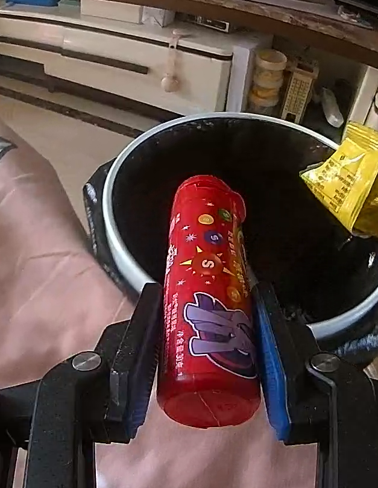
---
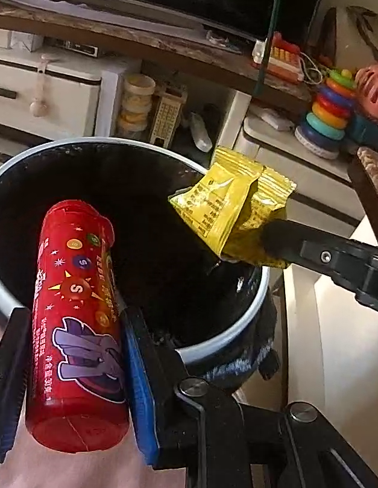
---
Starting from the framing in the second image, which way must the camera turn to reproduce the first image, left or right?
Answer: left
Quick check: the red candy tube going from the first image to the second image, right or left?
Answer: left
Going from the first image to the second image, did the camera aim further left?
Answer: no
